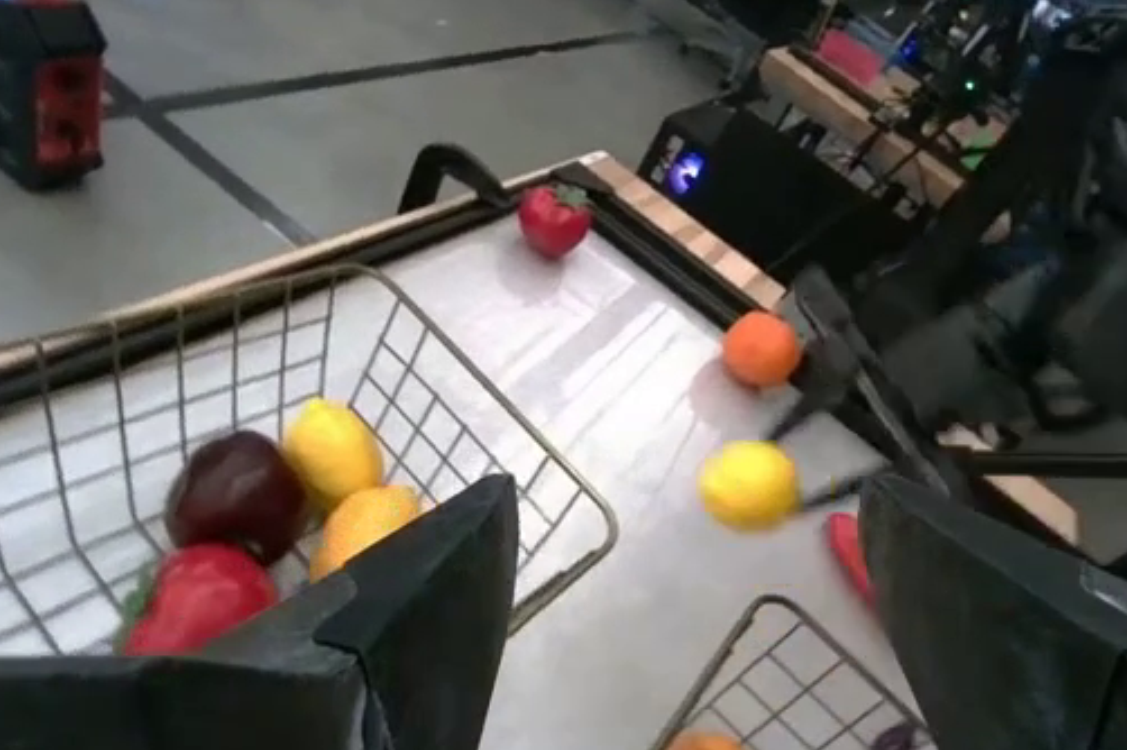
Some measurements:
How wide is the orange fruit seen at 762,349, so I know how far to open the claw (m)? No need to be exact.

0.08 m or so.

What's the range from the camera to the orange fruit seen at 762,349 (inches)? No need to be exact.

29 in from the camera.

